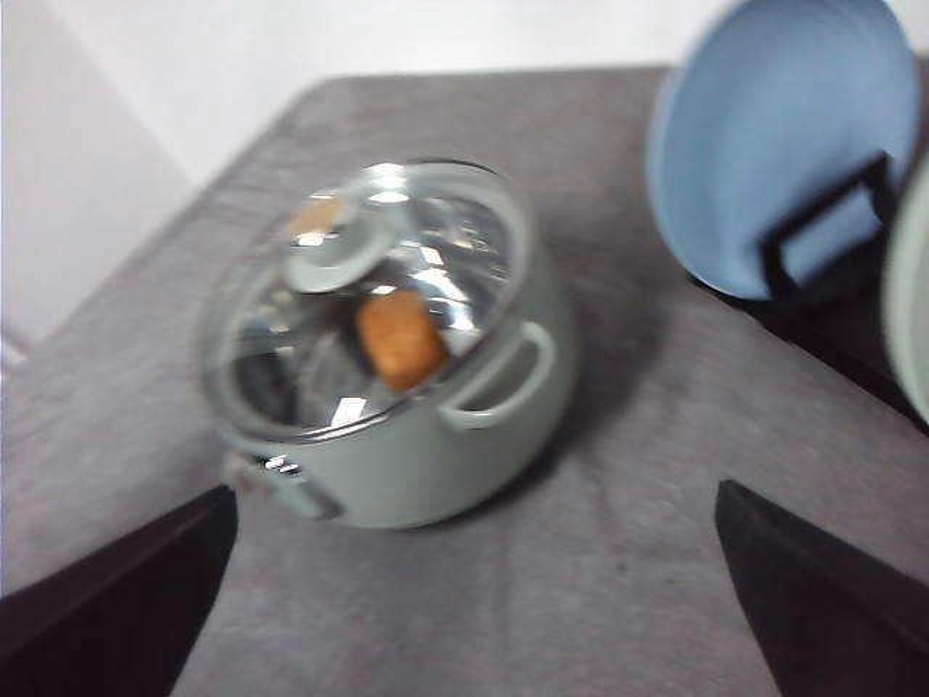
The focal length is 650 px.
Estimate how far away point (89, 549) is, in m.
0.56
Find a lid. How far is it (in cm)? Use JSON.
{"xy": [363, 301], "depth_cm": 51.7}
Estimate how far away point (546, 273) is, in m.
0.41
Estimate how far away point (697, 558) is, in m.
0.38
